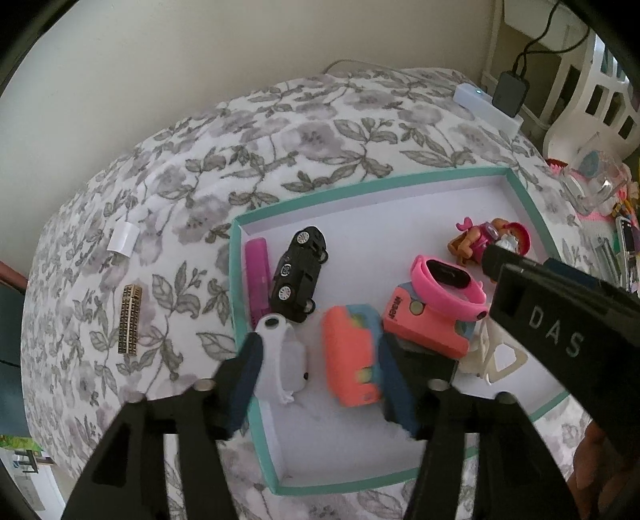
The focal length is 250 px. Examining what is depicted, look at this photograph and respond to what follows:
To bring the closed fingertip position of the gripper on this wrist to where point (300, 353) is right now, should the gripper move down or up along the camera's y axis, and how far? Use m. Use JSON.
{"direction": "down", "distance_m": 0.022}

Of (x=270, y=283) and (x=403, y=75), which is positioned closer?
(x=270, y=283)

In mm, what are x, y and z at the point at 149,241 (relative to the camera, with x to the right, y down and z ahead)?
(-219, -43, 259)

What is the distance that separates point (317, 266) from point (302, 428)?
13.2 centimetres

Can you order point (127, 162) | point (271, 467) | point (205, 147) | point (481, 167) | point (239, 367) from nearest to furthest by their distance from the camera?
point (239, 367)
point (271, 467)
point (481, 167)
point (205, 147)
point (127, 162)

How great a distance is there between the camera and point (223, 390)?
72 mm

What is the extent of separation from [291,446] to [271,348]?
3.64 inches

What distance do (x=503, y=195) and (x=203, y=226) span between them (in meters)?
0.340

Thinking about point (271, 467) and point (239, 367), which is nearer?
point (239, 367)

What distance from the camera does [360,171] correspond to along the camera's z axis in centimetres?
24.4

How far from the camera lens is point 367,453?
0.497 feet

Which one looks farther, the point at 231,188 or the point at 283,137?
the point at 283,137

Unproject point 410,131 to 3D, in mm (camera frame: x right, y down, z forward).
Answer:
(115, -181, 257)

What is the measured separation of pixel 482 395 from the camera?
0.150 m

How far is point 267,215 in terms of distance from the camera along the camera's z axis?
0.704 ft

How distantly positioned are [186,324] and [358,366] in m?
0.167

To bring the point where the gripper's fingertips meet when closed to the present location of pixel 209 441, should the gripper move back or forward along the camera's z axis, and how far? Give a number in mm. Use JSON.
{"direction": "back", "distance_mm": 81}

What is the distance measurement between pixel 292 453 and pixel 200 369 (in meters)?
0.110

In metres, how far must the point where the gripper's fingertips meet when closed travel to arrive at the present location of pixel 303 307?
0.056

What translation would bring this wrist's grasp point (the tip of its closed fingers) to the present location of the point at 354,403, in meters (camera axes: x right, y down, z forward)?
(0.024, 0.051, 0.017)

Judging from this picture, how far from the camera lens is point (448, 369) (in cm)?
13.9

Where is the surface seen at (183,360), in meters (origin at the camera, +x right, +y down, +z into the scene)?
(-0.131, 0.082, 0.201)

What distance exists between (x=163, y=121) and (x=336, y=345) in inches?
21.62

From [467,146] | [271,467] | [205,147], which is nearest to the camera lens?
[271,467]

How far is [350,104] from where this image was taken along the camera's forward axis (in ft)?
0.958

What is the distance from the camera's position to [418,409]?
0.064m

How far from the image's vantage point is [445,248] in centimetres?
19.9
